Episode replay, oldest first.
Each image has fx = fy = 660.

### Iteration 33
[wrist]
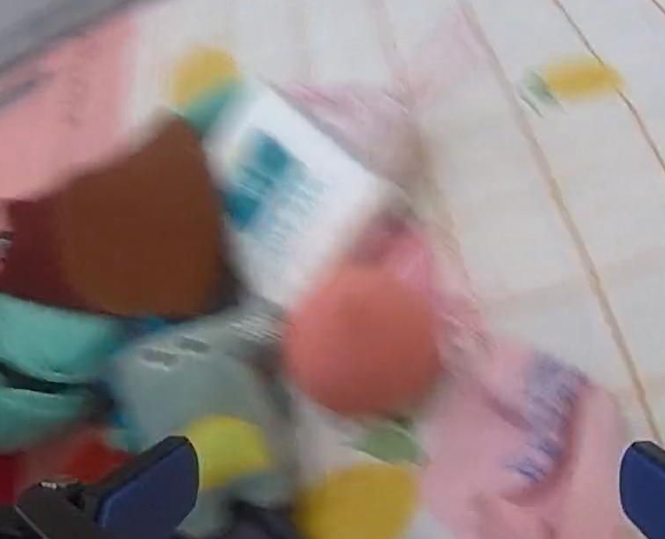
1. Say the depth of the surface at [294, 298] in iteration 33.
About 256 mm from the camera.
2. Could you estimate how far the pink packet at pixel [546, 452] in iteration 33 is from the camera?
About 207 mm from the camera.

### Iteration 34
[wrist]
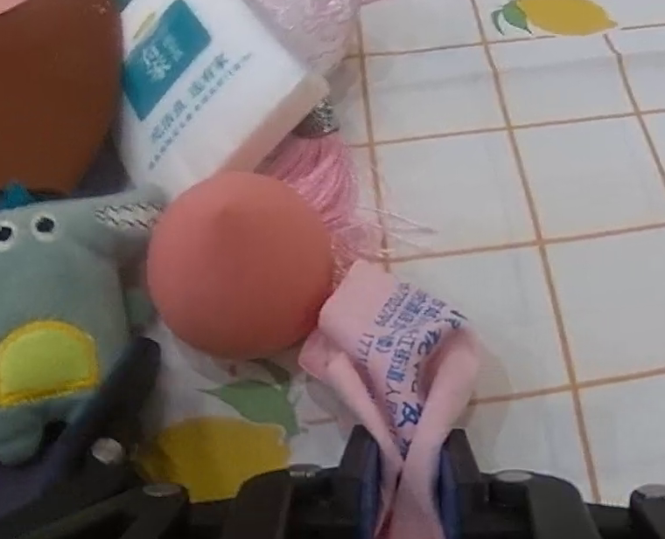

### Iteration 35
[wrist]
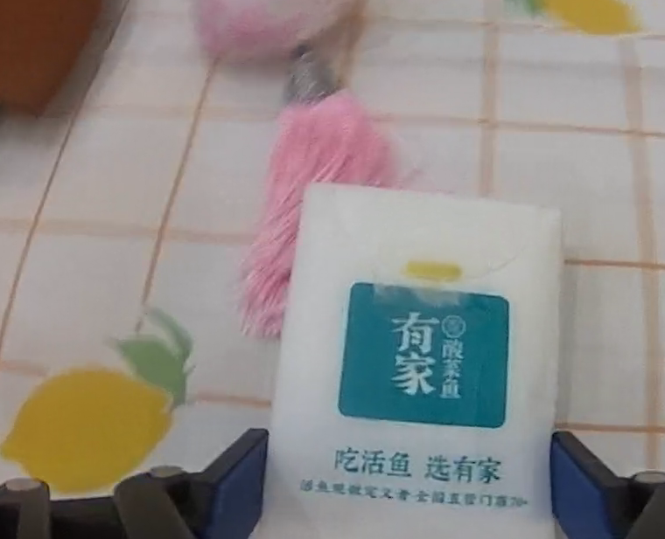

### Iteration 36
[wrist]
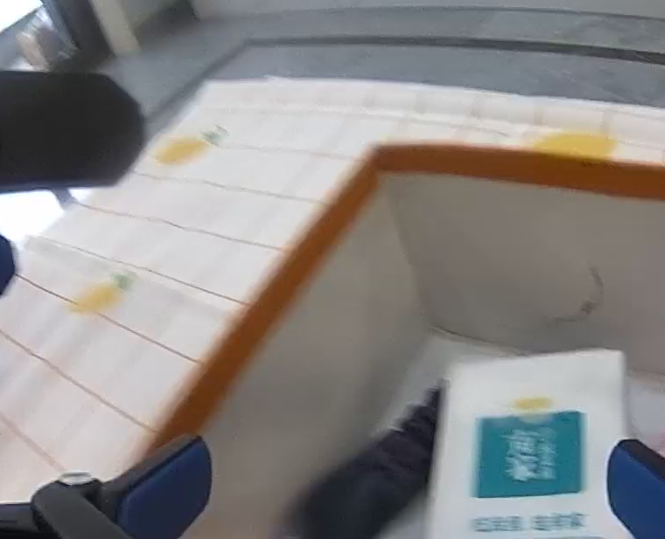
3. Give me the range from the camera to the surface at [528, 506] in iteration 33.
199 mm from the camera.
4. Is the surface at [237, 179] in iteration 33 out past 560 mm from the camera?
no

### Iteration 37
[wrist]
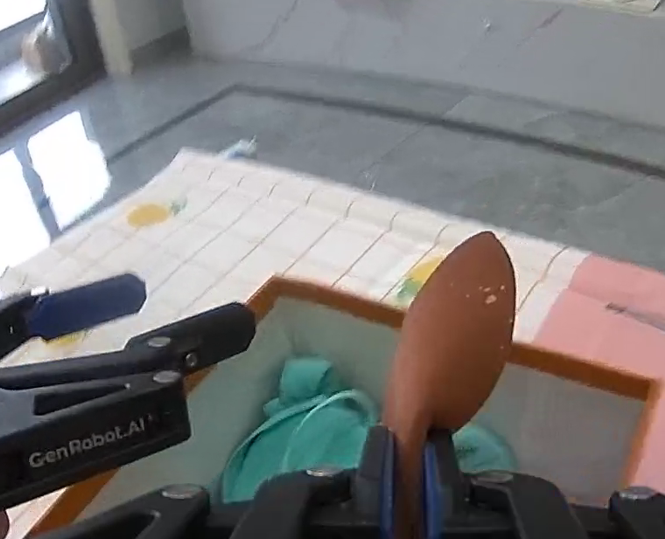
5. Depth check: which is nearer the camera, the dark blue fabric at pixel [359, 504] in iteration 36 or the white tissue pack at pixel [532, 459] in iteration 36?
The closer one is the white tissue pack.
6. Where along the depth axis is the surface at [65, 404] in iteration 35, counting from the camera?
I'd estimate 178 mm.
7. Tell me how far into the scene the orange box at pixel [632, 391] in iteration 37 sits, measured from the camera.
Around 260 mm.
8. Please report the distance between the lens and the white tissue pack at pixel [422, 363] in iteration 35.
The white tissue pack at pixel [422, 363] in iteration 35 sits about 137 mm away.
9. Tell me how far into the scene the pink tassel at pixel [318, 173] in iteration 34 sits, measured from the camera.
I'd say 210 mm.
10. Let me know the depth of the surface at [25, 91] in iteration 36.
It's about 75 mm away.
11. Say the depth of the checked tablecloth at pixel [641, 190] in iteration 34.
Somewhere near 200 mm.
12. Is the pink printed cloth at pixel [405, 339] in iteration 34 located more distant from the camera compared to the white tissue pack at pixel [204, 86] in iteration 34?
no
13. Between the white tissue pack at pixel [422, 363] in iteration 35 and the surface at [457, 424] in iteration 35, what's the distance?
Just about 15 mm.
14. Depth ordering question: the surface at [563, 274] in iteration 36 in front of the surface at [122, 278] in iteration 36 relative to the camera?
yes
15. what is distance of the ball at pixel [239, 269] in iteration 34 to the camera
166 mm or so.
